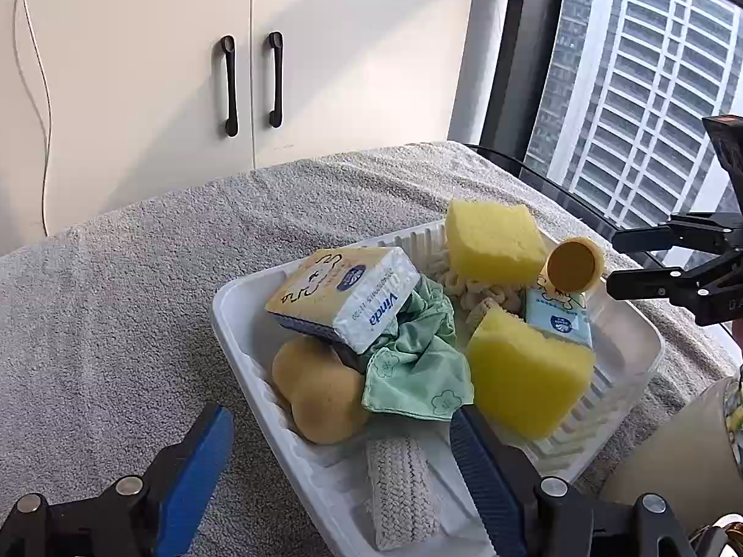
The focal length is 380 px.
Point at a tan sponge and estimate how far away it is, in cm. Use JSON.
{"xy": [320, 390], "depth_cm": 16.5}
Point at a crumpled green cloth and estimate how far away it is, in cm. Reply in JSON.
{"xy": [416, 374], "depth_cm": 17.5}
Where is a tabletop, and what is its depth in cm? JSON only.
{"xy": [86, 313], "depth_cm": 23.0}
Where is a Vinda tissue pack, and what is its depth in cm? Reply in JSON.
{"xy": [342, 295], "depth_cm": 16.9}
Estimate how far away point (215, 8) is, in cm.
30.1
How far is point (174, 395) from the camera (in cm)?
19.6
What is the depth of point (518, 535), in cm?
6.1
